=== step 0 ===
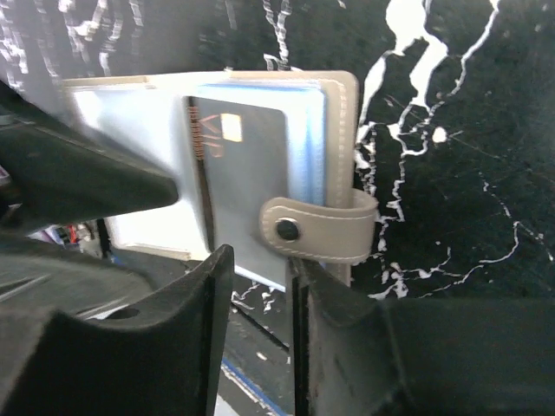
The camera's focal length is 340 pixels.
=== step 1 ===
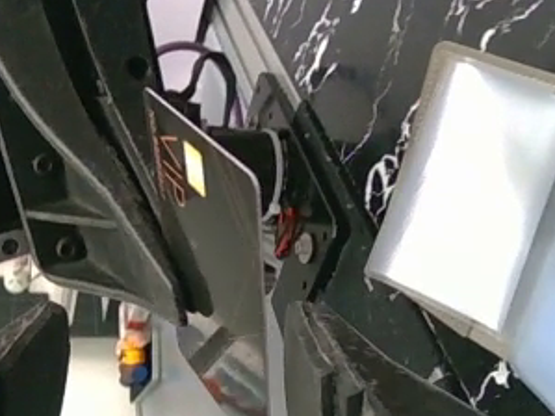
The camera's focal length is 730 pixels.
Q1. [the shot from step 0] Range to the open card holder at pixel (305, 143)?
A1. Approximately 0.121 metres

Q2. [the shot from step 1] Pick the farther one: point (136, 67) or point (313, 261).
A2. Point (313, 261)

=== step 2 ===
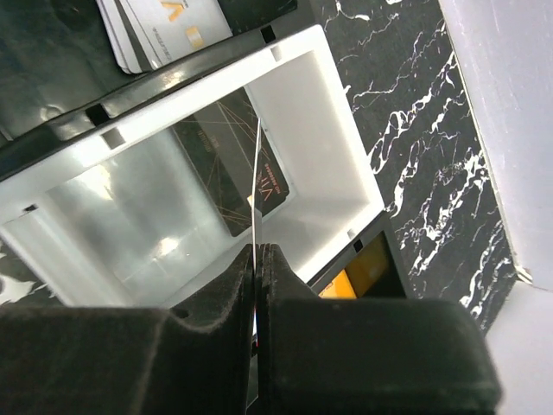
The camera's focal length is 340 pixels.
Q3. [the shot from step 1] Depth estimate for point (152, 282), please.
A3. Approximately 0.196 metres

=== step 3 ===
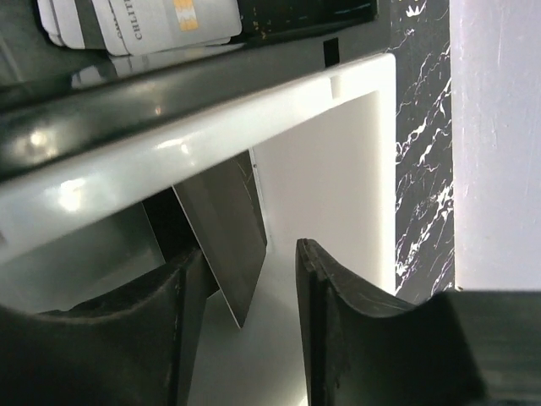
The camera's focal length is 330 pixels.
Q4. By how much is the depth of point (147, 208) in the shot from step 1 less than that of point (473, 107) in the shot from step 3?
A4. 0.185 metres

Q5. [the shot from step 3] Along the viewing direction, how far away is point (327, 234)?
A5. Approximately 0.165 metres

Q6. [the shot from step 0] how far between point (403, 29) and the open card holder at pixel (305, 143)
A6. Approximately 0.045 metres

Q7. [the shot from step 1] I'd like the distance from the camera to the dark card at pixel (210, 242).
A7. Approximately 0.167 metres

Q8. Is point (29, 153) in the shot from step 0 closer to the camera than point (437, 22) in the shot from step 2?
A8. Yes

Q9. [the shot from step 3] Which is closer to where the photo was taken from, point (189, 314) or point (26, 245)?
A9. Point (26, 245)

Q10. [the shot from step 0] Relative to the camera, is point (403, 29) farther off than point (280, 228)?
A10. No

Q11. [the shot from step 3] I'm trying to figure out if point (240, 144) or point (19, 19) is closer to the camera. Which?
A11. Point (240, 144)

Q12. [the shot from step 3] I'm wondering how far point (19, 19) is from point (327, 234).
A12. Approximately 0.142 metres

